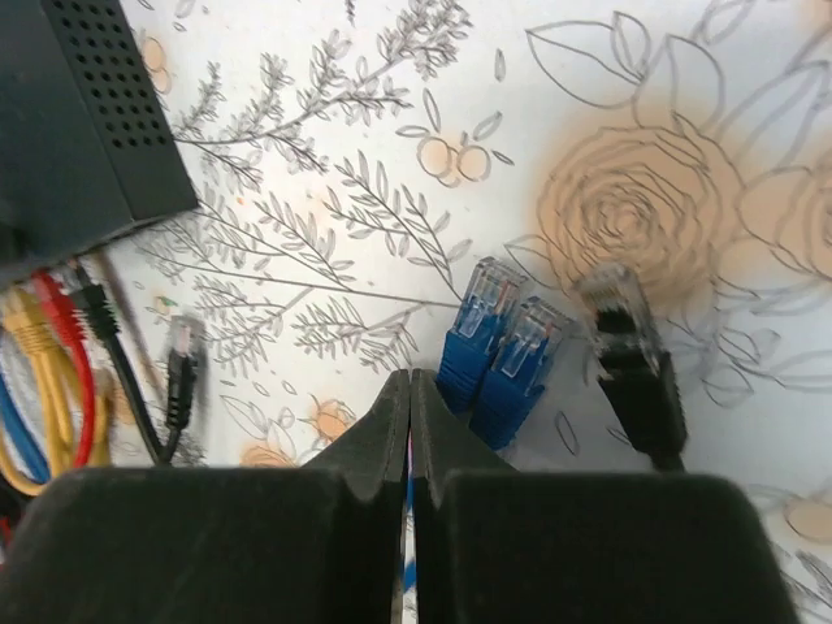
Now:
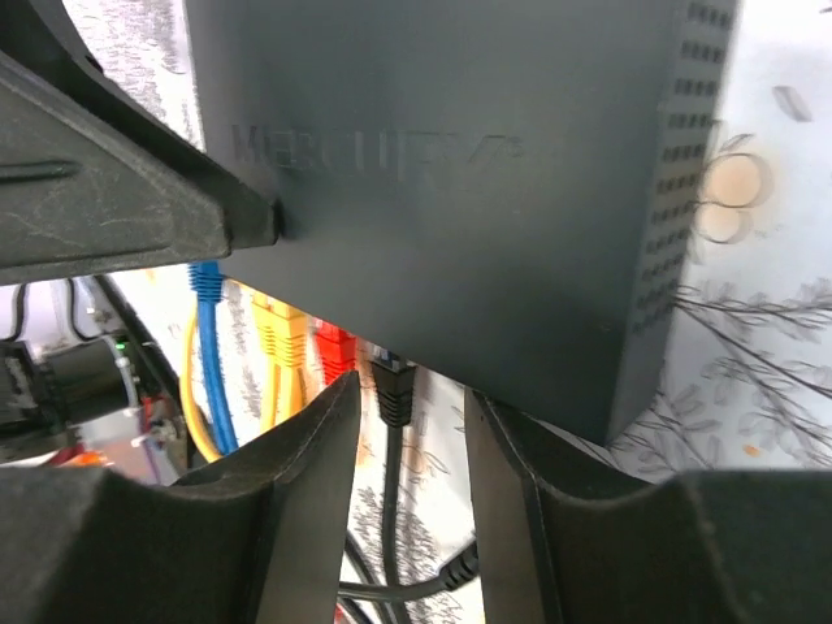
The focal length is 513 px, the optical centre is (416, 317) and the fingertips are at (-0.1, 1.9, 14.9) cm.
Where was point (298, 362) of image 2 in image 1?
[50, 344]
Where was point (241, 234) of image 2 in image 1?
out of view
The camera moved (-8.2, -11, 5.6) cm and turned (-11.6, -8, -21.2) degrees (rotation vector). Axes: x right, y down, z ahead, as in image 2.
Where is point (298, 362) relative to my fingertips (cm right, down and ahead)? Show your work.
Match in image 1: (50, 344)
Lens distortion: small
Corrected for the turn = (50, 344) rotated by (11.6, 8, 21.2) degrees = (170, 128)
Shift in y = 128 - 362 = -234 px
Pixels from centre = 128 - 317 = -189 px
Depth = (focal length × move down - pixels from centre × move ahead) / shift = (513 × (-11) - (-189) × 5.6) / (-234) = (-5643 - (-1058.4)) / (-234) = -4584.6 / (-234) = 19.6 cm
Right of the camera = (x - centre x) × depth / focal length = (298 - 416) × 19.6 / 513 = -4.5 cm
Down from the camera = (y - centre y) × depth / focal length = (362 - 317) × 19.6 / 513 = 1.7 cm
Offset = (right, down, depth) - fingertips = (-4.5, 1.7, 19.6) - (-0.1, 1.9, 14.9) = (-4.4, -0.2, 4.7) cm
Between the fingers? no
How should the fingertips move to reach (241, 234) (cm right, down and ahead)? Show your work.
Match in image 1: out of view, so can't triangulate
Estimated depth ≈ 15.4 cm
Right of the camera = (x - centre x) × depth / focal length = (241 - 416) × 15.4 / 513 = -5.3 cm
Down from the camera = (y - centre y) × depth / focal length = (234 - 317) × 15.4 / 513 = -2.5 cm
Offset = (right, down, depth) - fingertips = (-5.3, -2.5, 15.4) - (-0.1, 1.9, 14.9) = (-5.2, -4.4, 0.5) cm
Between the fingers? no
